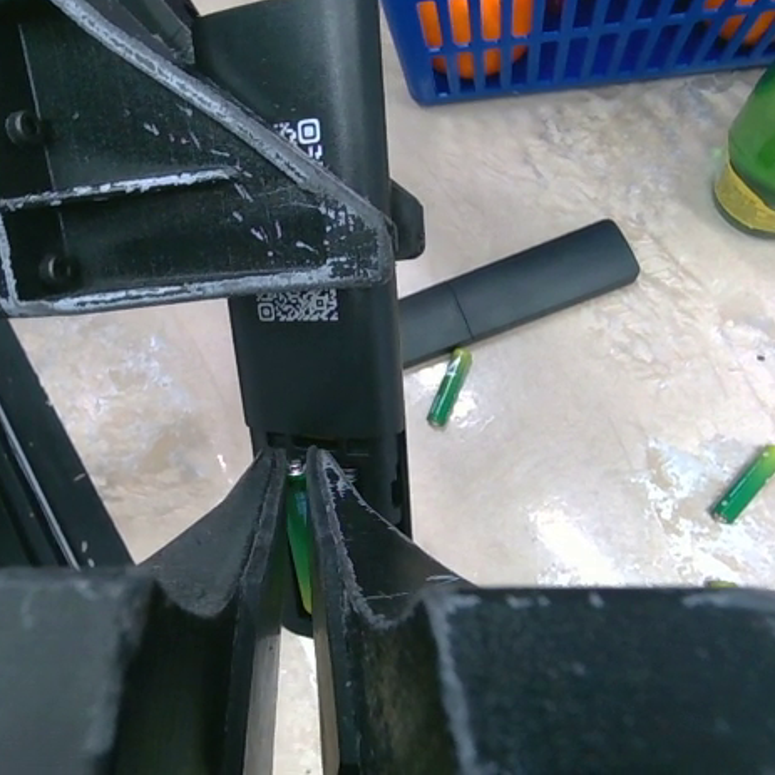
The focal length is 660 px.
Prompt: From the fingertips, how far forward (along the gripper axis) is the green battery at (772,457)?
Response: 8.9 cm

